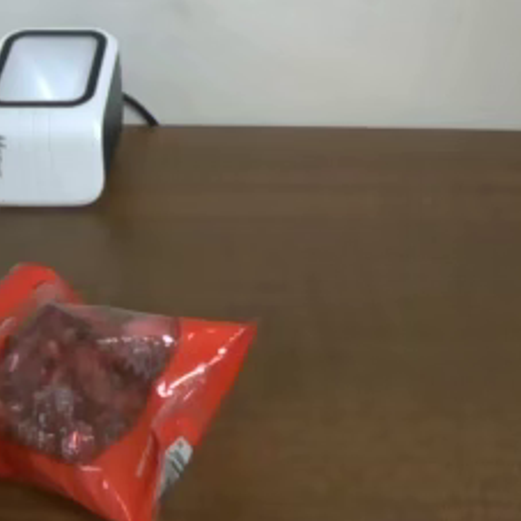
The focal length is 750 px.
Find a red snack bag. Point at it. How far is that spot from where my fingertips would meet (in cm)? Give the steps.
Where the fingertips would meet: at (285, 486), depth ≈ 9.5 cm
Red snack bag: at (72, 389), depth ≈ 29.3 cm
Forward = object depth − fingertip depth = 29.3 − 9.5 = 19.8 cm
Right of the fingertips ≈ -8.4 cm
Down from the fingertips ≈ 3.4 cm
Total distance = √(forward² + right² + down²) = √(19.8² + (-8.4)² + 3.4²) = 21.8 cm
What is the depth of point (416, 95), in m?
0.61
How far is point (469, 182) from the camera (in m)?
0.54
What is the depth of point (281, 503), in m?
0.29
